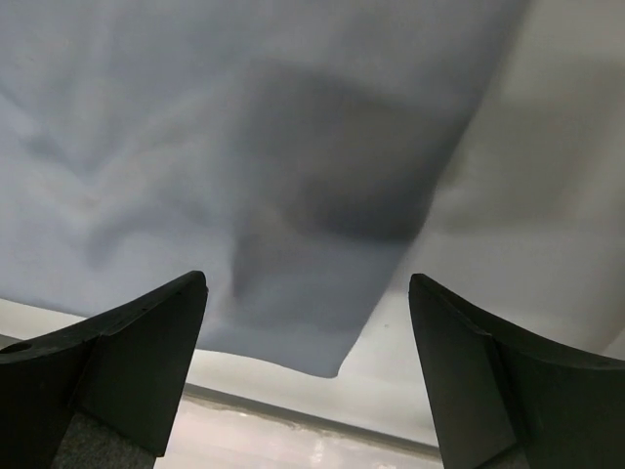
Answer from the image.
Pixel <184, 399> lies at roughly 30.1 centimeters from the camera.
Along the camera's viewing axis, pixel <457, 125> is 12.7 centimeters out.
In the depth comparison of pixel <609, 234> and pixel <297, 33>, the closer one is pixel <297, 33>.
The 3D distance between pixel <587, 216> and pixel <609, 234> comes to 1.4 centimeters.
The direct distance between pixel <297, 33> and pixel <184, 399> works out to 28.6 centimeters.
